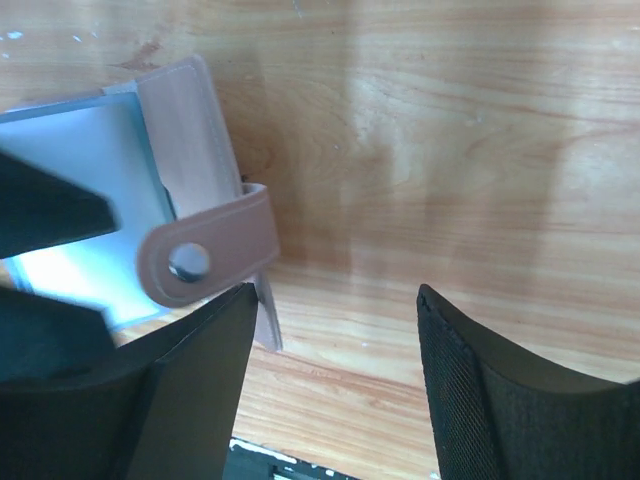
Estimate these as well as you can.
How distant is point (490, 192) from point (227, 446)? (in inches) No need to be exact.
Best guess: 5 inches.
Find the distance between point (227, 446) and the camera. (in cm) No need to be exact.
Estimated at 12 centimetres.
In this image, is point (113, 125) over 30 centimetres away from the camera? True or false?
False
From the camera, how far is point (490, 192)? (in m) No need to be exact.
About 0.15 metres from the camera.
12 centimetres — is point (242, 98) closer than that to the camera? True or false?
False
